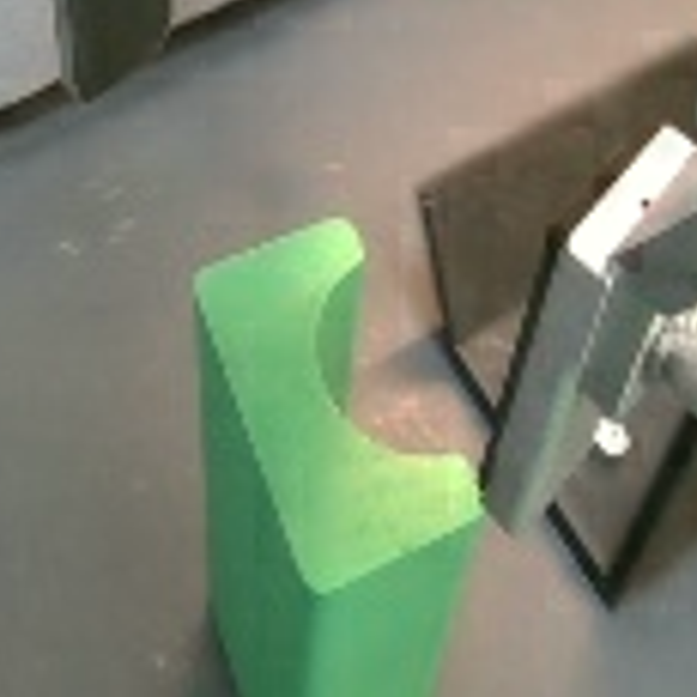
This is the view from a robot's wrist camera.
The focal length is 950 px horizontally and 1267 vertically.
Find the distance between pixel <33, 209> and the camera. Give it in metres.

About 0.329 m

Pixel <100, 281> to pixel <148, 566>, how far (metres)?

About 0.085 m

Depth order question: does pixel <293, 524> come after pixel <451, 263> going away from the camera?

No

